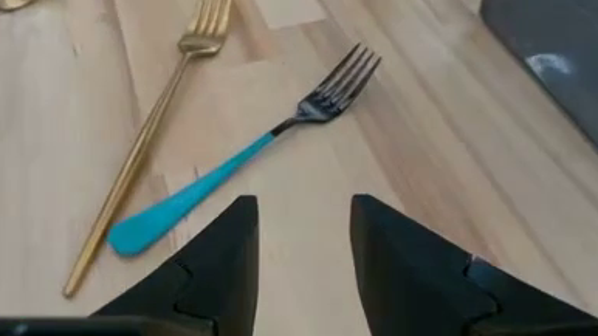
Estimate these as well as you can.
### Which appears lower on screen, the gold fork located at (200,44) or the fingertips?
The fingertips

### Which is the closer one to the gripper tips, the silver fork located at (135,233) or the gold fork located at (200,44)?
The silver fork

